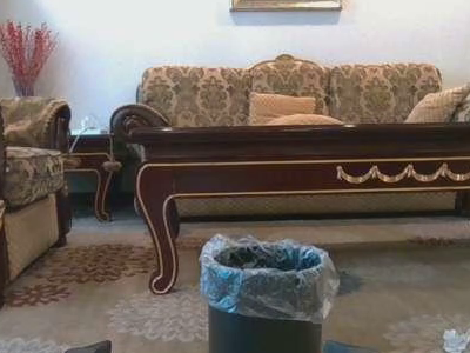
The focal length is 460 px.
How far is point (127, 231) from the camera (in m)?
2.492
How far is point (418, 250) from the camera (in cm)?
195.6
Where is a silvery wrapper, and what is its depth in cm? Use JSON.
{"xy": [286, 279], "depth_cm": 76.7}
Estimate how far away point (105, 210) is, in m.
2.769
